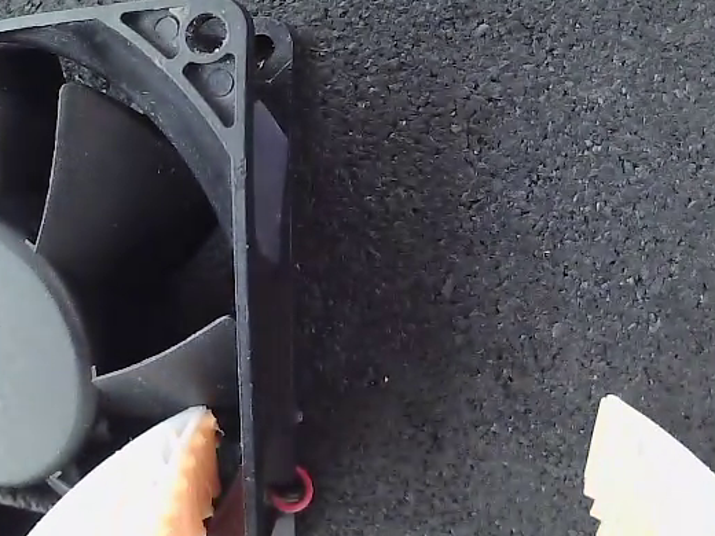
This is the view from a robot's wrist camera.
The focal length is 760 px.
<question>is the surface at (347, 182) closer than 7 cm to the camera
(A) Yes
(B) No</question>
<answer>B</answer>
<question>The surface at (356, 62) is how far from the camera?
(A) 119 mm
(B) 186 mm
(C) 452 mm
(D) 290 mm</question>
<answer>A</answer>
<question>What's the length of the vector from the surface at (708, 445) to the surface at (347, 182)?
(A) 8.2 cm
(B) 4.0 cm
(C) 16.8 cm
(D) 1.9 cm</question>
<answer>A</answer>
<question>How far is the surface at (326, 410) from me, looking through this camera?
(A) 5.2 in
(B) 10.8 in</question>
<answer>A</answer>
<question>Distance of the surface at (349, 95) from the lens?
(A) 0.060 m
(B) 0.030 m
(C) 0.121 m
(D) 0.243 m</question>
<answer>C</answer>
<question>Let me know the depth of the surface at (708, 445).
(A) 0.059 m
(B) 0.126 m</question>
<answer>B</answer>
